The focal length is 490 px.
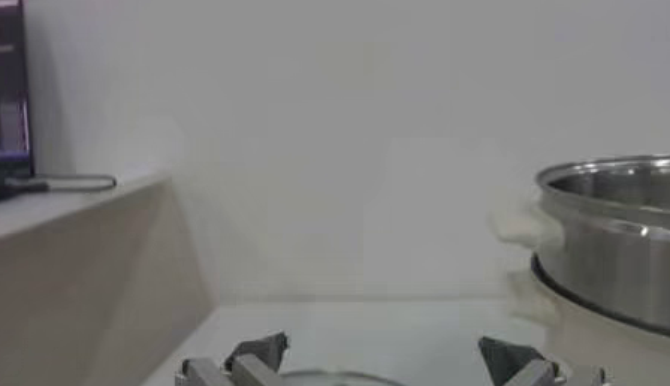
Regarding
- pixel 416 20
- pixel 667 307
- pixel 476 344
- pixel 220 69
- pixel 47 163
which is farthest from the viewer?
pixel 47 163

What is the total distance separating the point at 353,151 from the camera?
708mm

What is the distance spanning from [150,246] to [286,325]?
0.265m

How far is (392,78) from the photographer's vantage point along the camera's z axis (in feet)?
2.248

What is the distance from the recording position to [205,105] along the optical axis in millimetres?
736

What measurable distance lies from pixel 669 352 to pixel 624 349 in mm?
31

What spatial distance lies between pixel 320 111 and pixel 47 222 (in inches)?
14.45

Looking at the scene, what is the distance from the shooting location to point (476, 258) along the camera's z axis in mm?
696

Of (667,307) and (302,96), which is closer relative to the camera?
(667,307)

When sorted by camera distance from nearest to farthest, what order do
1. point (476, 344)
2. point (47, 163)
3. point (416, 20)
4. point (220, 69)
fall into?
1. point (476, 344)
2. point (416, 20)
3. point (220, 69)
4. point (47, 163)

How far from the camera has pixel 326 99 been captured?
705mm

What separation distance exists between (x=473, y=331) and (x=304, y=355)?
21.1 cm

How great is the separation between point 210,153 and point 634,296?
0.597 meters

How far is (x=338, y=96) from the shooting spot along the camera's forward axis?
701 mm

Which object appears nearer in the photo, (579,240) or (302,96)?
(579,240)

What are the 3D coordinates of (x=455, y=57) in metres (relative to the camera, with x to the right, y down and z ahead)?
(0.163, -0.182, 0.667)

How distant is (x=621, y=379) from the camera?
1.007 ft

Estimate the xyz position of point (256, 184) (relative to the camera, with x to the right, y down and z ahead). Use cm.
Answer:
(-11.5, -1.1, 73.9)

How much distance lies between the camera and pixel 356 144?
2.315ft

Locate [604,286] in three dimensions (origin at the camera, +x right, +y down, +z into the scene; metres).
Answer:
(0.180, 0.062, 0.313)

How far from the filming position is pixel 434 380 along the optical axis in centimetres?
50.6

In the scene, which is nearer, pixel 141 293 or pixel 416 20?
pixel 416 20

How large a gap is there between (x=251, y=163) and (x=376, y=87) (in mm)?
211
